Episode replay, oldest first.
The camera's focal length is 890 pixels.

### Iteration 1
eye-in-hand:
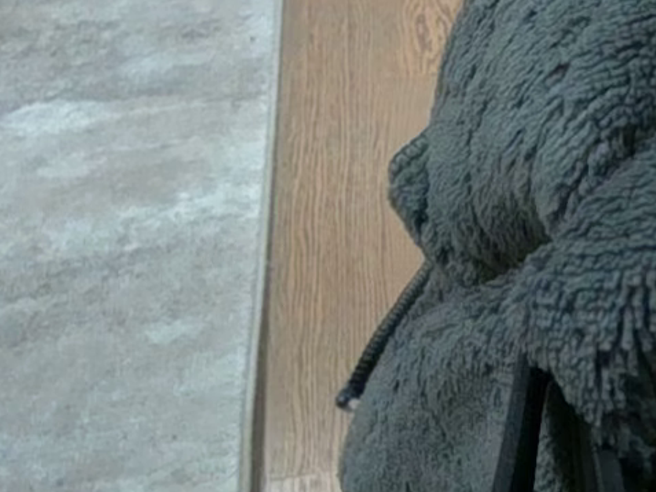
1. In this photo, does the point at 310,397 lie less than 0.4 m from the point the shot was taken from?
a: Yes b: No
b
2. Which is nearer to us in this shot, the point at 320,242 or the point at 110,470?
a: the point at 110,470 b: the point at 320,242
a

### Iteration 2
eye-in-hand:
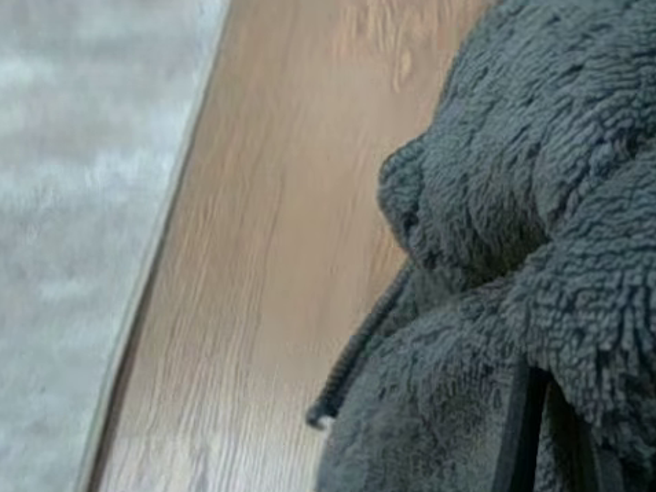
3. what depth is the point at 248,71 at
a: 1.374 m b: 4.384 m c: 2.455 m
a
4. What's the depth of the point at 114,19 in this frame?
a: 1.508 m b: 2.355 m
a
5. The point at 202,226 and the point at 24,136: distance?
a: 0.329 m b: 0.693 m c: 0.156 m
a
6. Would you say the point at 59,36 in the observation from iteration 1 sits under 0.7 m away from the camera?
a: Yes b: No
b
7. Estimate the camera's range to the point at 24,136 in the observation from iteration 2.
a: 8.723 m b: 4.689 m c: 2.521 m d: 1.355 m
d
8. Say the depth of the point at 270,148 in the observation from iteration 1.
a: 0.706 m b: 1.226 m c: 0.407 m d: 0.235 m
b
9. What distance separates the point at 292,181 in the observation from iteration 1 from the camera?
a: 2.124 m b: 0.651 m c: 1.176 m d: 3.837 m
c
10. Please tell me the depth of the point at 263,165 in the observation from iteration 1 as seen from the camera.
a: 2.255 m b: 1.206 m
b
